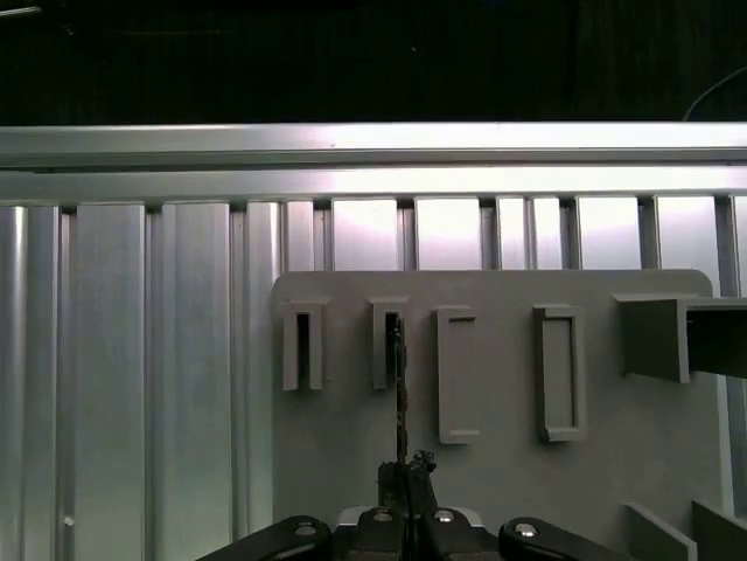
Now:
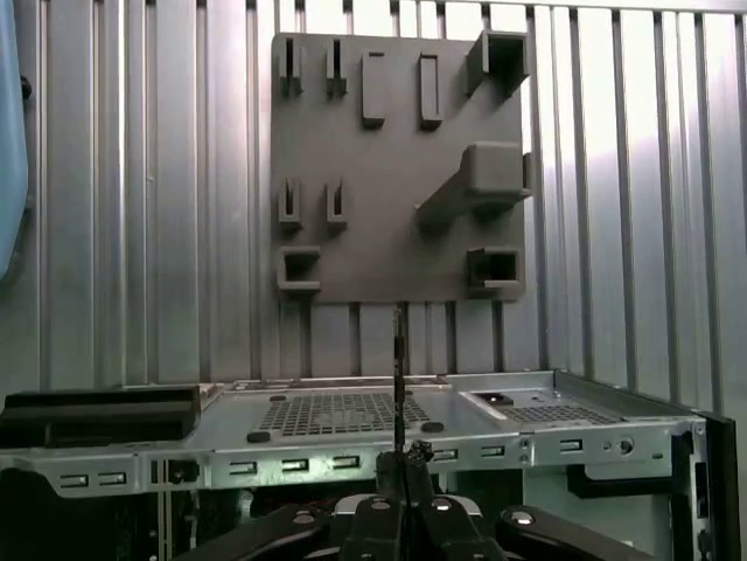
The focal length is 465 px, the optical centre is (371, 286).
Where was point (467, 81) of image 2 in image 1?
[623, 352]
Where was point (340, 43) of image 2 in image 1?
[397, 318]
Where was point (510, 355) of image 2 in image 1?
out of view
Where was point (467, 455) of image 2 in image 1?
out of view
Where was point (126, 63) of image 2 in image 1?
[25, 327]
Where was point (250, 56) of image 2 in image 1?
[235, 309]
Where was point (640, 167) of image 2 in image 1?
out of view
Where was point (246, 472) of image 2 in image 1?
out of view
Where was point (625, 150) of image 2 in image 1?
out of view
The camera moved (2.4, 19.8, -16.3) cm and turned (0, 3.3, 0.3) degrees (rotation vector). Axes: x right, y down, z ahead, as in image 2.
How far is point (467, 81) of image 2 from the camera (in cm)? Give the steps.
Same point in image 1: (623, 352)
Lens distortion: small
With the camera's turn undone = (623, 352) rotated by (0, -3.3, -0.3) degrees = (590, 349)
Parallax in y = 349 - 81 = 268 px
Pixels from centre = 349 - 286 = 63 px
Depth = (focal length × move down - pixels from centre × move ahead) / parallax = (465 × 19.8 - 63 × (-16.3)) / 268 = (9207 - (-1026.9)) / 268 = 10233.9 / 268 = 38.2 cm
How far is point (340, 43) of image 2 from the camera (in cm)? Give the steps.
Same point in image 1: (397, 318)
Lens distortion: small
With the camera's turn undone = (397, 318) rotated by (0, -3.3, -0.3) degrees = (370, 318)
Parallax in y = 318 - 43 = 275 px
Pixels from centre = 318 - 286 = 32 px
Depth = (focal length × move down - pixels from centre × move ahead) / parallax = (465 × 19.8 - 32 × (-16.3)) / 275 = (9207 - (-521.6)) / 275 = 9728.6 / 275 = 35.4 cm
